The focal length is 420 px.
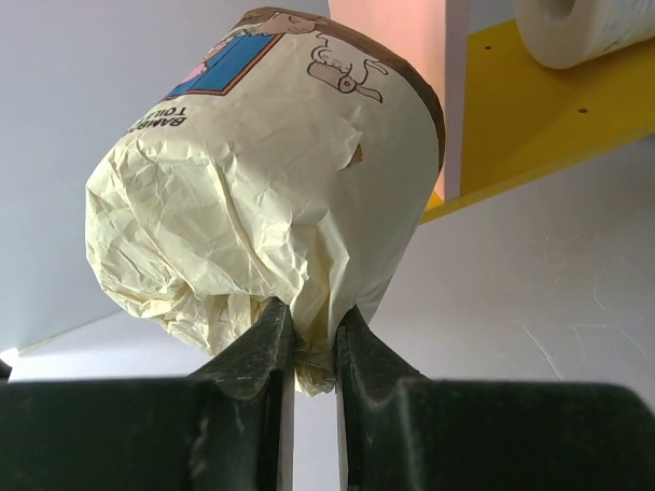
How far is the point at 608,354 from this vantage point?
400 millimetres

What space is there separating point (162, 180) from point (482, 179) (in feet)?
0.763

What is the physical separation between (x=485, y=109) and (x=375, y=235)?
0.848 ft

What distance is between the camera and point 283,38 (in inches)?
5.95

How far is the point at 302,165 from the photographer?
0.119m

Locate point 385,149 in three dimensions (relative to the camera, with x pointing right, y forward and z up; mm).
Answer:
(19, 137, 31)

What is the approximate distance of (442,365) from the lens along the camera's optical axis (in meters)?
0.434

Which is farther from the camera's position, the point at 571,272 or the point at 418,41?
the point at 571,272

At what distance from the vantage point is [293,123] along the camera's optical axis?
12.6 centimetres

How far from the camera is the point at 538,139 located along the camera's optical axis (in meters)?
0.306

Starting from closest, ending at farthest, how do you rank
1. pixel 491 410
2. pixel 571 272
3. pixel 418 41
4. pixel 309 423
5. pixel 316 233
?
pixel 491 410 → pixel 316 233 → pixel 418 41 → pixel 309 423 → pixel 571 272

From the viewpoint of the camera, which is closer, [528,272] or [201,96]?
[201,96]

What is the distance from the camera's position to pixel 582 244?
0.495 meters

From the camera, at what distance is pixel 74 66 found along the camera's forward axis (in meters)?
0.423

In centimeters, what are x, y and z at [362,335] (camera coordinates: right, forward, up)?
(0.8, 10.2, -2.2)

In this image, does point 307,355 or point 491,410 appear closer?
point 491,410

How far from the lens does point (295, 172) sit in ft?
0.383

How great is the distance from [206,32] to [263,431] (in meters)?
0.475

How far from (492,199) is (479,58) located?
241 millimetres

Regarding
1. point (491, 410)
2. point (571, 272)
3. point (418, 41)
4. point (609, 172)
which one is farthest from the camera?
point (609, 172)

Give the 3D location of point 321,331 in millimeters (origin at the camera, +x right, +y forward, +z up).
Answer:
(-2, 123, -25)

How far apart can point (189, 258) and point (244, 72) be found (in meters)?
0.063

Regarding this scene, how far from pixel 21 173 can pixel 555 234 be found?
2.057 feet
